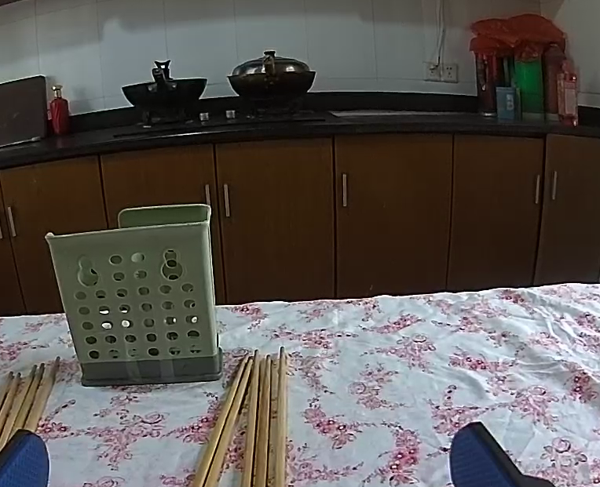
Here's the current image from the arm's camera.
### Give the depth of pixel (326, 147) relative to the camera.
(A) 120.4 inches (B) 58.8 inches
B

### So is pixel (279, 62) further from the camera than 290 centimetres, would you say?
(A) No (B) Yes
A

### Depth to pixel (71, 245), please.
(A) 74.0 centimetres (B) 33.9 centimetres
B

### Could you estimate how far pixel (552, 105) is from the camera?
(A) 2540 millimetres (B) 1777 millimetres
B

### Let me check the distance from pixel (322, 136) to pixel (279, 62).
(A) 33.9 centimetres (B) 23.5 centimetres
A

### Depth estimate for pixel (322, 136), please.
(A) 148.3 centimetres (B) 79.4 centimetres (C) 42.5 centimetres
A

